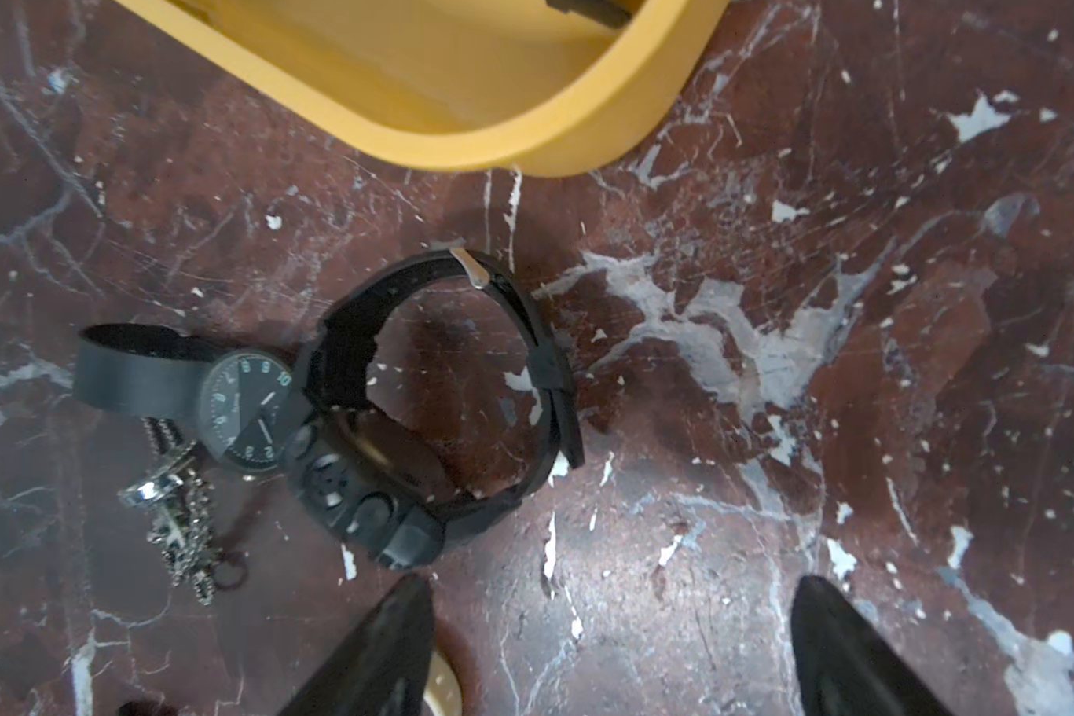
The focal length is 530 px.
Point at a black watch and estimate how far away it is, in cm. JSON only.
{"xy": [371, 484], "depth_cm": 12.2}
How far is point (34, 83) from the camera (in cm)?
22.1
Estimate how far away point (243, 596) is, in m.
0.19
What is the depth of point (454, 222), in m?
0.17
